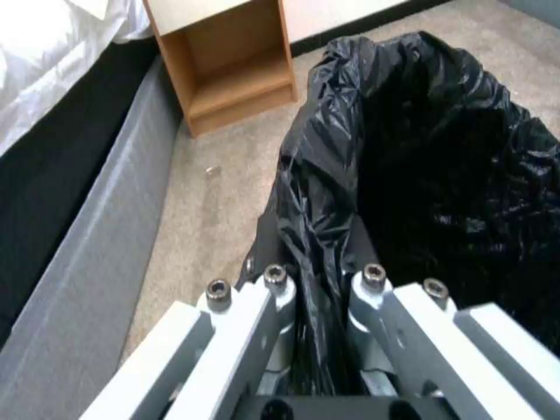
Q: How distant is pixel (221, 163) from the bag near (444, 175)?
A: 41.1cm
B: 76.1cm
A: B
Q: Using depth, how far is pixel (114, 202) from pixel (331, 108)?
A: 61.6cm
B: 33.0cm
C: 17.7cm
A: A
Q: What is the depth value of the bag near (444, 175)?
A: 20.2cm
B: 10.8cm
C: 5.7cm
D: 37.9cm
A: A
Q: Estimate depth: pixel (214, 305).
A: 13.4cm
B: 8.9cm
A: B
Q: Checking: how far is pixel (114, 202) from my camera right now?
A: 61.4cm
B: 95.5cm
A: A
